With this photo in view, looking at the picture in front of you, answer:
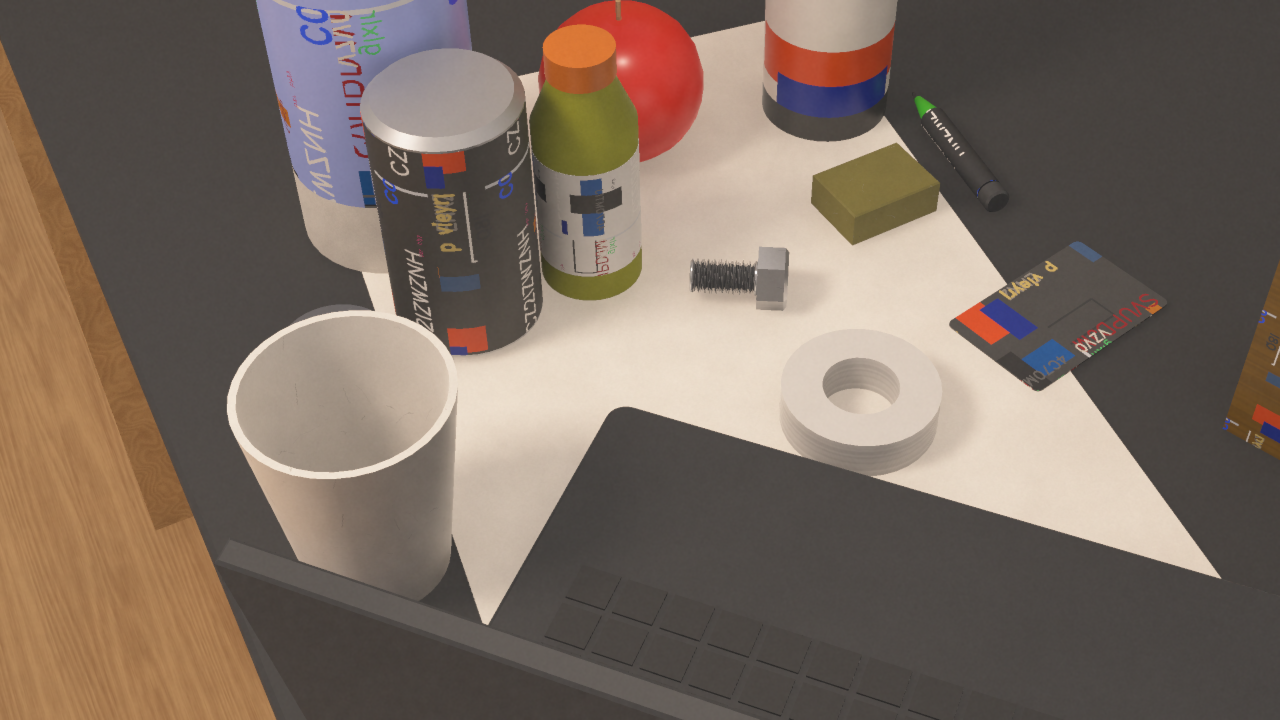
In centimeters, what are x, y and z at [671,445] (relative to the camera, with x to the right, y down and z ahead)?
(1.3, 3.5, 69.1)

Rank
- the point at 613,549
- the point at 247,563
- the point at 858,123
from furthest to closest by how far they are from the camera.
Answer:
the point at 858,123
the point at 613,549
the point at 247,563

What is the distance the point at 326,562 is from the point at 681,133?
29.4 centimetres

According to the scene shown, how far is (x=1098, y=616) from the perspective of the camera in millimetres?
629

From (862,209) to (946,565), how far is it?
0.198 metres

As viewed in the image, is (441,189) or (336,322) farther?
(441,189)

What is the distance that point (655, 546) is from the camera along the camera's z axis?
656 mm

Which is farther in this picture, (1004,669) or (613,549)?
(613,549)

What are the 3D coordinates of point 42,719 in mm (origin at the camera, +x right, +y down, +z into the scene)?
(-501, 301, 1427)

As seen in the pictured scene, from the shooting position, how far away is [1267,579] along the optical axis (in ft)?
2.150

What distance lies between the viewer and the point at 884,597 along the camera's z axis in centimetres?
63.7

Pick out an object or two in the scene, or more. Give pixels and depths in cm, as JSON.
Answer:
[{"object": "card", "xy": [1057, 315], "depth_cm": 75.4}, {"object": "bottle", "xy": [586, 168], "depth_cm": 71.3}]

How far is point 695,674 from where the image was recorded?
614 millimetres

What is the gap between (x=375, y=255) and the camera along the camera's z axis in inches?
30.53

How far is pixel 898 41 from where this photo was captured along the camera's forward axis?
2.960 feet

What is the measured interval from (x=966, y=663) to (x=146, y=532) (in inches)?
43.58

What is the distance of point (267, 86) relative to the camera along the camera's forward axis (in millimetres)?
887

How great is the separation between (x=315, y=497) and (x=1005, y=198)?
1.236ft
